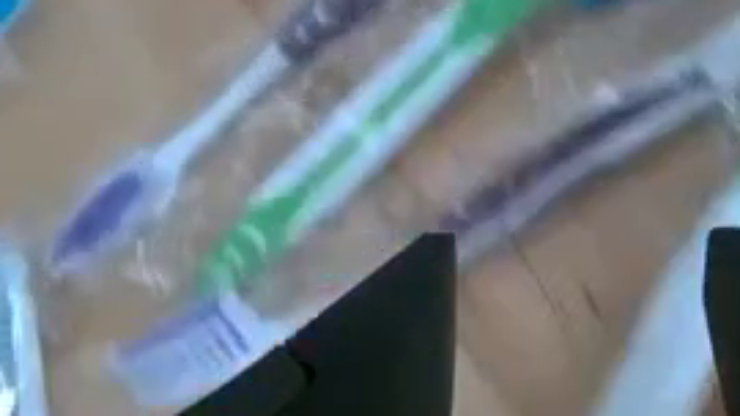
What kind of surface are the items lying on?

The items are lying on a light brown surface that resembles wood.

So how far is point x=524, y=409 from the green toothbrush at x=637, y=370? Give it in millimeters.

21 mm.

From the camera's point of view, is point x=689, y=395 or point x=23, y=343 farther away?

Point x=23, y=343.

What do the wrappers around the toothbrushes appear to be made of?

Clear plastic

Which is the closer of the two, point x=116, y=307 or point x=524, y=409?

Point x=524, y=409.

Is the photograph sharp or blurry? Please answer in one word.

Blurry

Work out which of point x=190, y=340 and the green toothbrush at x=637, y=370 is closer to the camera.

The green toothbrush at x=637, y=370.

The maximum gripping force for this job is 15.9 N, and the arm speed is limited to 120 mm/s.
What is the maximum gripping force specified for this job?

15.9 N

